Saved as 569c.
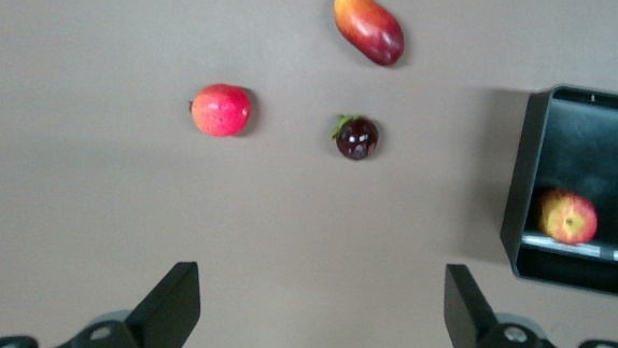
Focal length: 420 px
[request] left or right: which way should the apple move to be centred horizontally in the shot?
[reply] Left
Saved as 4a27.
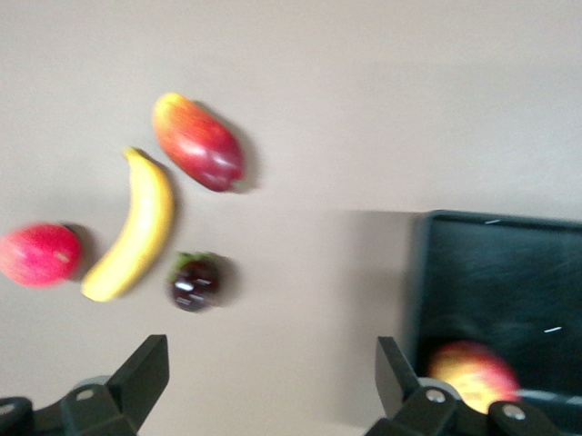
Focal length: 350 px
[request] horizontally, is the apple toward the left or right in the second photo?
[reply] Left
